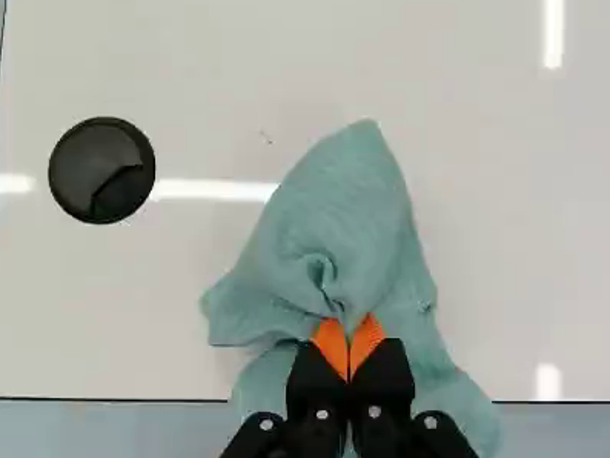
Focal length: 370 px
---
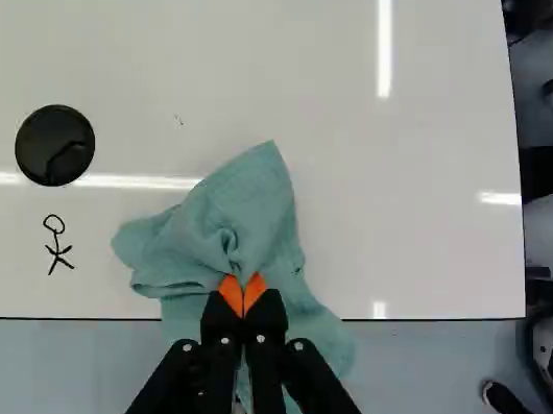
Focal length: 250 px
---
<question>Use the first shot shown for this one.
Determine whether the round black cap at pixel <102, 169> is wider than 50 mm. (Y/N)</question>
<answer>Y</answer>
